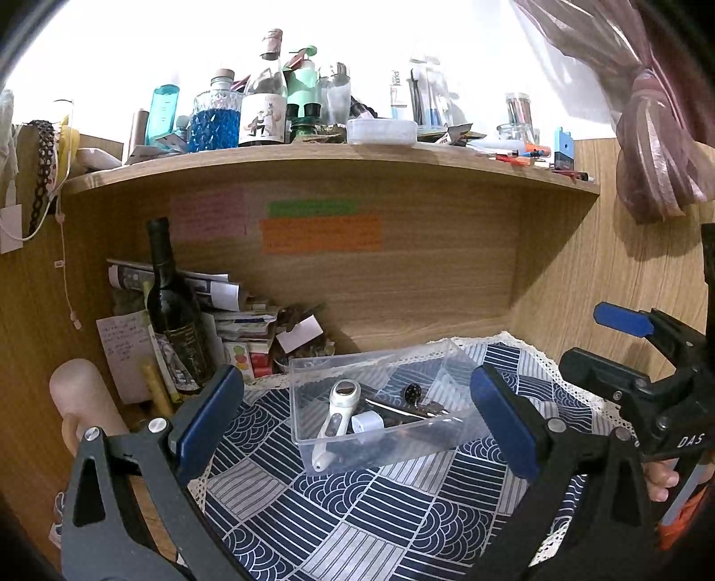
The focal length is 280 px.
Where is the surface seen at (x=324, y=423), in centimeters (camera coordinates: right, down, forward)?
(-4.2, 17.4, 32.0)

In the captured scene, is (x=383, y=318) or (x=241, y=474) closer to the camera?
(x=241, y=474)

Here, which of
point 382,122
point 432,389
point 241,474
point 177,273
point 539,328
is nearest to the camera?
point 382,122

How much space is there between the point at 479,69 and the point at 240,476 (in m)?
0.816

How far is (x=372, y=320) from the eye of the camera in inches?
20.58

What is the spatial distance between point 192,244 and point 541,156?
57.5 centimetres

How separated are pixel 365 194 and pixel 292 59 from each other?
0.866ft

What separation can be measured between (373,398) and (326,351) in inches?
4.41

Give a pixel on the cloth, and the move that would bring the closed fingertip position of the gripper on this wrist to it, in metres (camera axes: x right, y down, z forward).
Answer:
(358, 514), offset (0.001, 0.196, 0.079)

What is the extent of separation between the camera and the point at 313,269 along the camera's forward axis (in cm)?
47.3

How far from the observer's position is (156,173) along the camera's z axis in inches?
7.72

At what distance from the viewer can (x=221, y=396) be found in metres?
0.085

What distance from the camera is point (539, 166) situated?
0.913 ft

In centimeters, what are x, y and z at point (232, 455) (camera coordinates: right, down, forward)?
(-15.7, 20.9, 27.2)

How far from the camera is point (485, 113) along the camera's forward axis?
44.7 cm

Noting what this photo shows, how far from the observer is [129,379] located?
29.0 centimetres

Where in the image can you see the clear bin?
(380, 402)

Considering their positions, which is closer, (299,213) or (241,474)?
(241,474)

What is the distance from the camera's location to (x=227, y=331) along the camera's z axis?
1.143 feet
